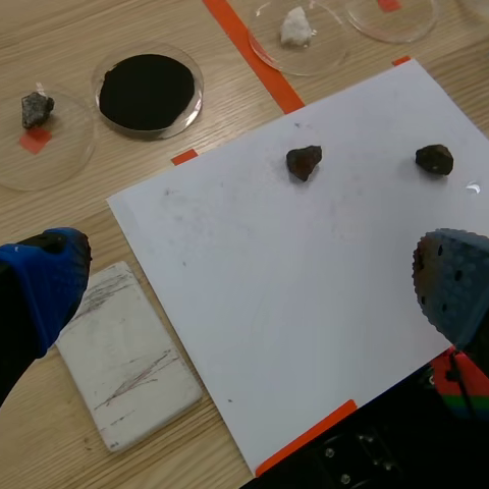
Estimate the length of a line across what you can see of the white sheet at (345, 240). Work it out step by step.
Actual size ≈ 21.4 cm
Edges: (279, 118), (415, 369)
Size in the image = √((415 - 279)² + (369 - 118)²) = 285 px
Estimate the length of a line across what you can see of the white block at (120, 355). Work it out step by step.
Actual size ≈ 6.2 cm
Edges: (75, 382), (165, 329)
Size in the image = √((165 - 75)² + (382 - 329)²) = 104 px
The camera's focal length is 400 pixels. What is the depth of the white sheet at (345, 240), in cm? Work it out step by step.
Depth = focal length × actual size / size in the image = 400 × 21.4 / 285 = 30.0 cm
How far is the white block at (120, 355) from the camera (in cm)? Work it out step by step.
Depth = focal length × actual size / size in the image = 400 × 6.2 / 104 = 23.8 cm
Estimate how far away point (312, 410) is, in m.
0.253
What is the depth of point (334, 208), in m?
0.303
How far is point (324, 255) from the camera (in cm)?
28.9
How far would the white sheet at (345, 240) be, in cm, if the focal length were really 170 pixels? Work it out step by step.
Depth = focal length × actual size / size in the image = 170 × 21.4 / 285 = 12.8 cm
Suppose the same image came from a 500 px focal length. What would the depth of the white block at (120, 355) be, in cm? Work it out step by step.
Depth = focal length × actual size / size in the image = 500 × 6.2 / 104 = 29.8 cm
